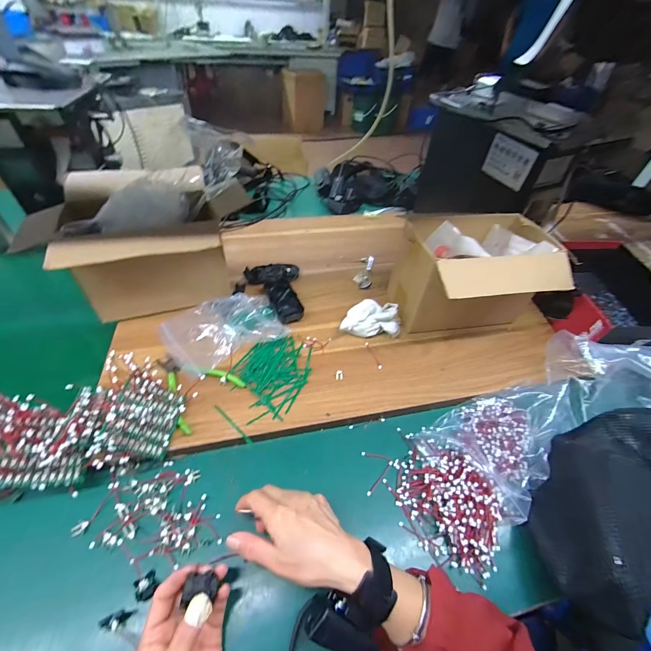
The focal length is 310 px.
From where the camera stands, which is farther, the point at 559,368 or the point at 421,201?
the point at 421,201

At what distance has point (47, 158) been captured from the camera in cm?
68.5

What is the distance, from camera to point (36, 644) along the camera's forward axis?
0.311 meters

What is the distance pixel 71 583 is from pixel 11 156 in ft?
2.700

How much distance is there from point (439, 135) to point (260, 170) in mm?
561

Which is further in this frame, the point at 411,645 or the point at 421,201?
the point at 421,201

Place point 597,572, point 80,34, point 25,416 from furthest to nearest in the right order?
point 80,34
point 25,416
point 597,572

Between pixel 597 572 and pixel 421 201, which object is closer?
pixel 597 572

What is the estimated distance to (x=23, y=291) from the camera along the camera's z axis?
36.28 inches

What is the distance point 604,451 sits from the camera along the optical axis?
1.336 ft

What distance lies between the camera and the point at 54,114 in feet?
2.025

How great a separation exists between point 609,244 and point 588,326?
315 mm

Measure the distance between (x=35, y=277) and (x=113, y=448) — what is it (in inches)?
32.88

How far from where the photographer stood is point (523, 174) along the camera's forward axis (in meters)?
0.575

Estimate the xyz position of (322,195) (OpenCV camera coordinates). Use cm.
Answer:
(-1.0, -42.6, 102.2)

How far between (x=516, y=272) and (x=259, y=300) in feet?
1.483

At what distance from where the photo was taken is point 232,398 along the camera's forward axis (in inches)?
18.61

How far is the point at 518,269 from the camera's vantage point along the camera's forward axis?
1.629 feet

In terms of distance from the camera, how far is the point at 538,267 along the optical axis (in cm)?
50.3

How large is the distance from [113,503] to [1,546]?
0.115 m

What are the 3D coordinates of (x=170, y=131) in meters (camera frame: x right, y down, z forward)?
(-0.976, -1.222, 1.956)

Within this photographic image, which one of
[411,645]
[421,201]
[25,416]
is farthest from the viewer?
[421,201]

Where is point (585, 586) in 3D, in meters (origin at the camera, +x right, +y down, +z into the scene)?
(0.270, 0.271, 0.322)
